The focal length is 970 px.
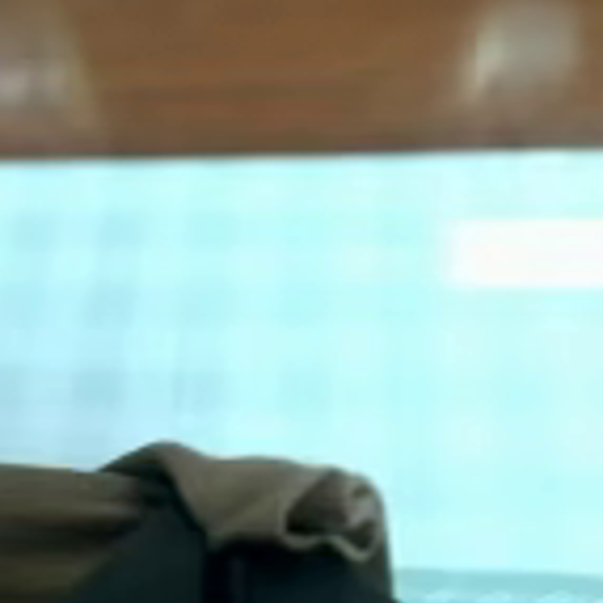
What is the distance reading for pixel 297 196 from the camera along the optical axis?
81.6 centimetres

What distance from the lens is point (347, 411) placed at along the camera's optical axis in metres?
0.711

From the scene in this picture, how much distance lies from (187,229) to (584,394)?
13.21 inches

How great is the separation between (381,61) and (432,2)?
9.0cm

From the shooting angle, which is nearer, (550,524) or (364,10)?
(550,524)

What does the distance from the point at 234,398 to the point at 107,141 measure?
286 millimetres

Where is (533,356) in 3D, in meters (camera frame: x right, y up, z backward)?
(0.170, -0.041, -0.732)

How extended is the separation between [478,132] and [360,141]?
100 millimetres

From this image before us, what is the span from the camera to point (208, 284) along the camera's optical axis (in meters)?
0.775

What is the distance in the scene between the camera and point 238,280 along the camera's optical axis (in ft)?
2.548

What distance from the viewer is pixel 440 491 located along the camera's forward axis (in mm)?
677

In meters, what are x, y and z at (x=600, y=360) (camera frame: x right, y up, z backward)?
(0.216, -0.043, -0.724)

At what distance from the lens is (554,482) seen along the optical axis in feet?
2.220

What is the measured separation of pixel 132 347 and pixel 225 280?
9.4 centimetres

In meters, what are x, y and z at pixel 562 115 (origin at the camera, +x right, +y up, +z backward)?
(0.221, 0.158, -0.848)

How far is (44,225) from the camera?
2.666 feet

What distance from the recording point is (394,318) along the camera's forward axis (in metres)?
0.753

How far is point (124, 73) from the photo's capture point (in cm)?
90.2

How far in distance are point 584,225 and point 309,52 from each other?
298mm
